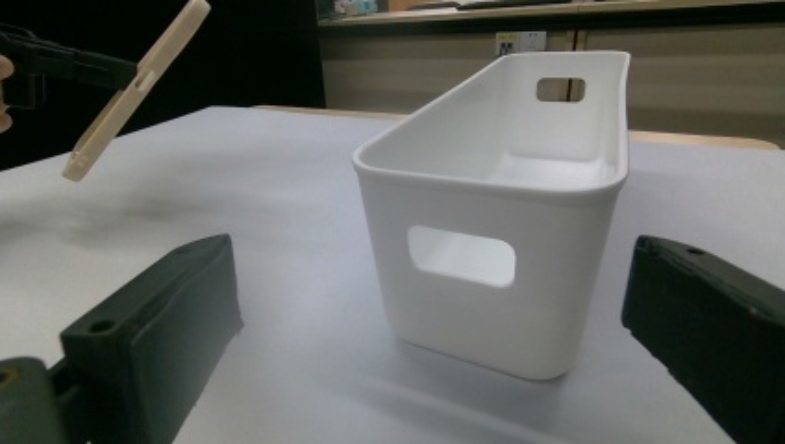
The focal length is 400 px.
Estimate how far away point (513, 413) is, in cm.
16.3
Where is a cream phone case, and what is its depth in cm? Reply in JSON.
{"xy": [121, 106], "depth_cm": 30.1}
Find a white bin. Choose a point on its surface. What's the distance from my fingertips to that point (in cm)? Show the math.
Where the fingertips would meet: at (423, 251), depth ≈ 11.2 cm
White bin: at (500, 237), depth ≈ 13.6 cm
Forward = object depth − fingertip depth = 13.6 − 11.2 = 2.4 cm
Right of the fingertips ≈ 2.8 cm
Down from the fingertips ≈ -0.3 cm
Distance = √(forward² + right² + down²) = √(2.4² + 2.8² + (-0.3)²) = 3.7 cm
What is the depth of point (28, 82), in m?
0.300
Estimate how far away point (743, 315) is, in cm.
6.5
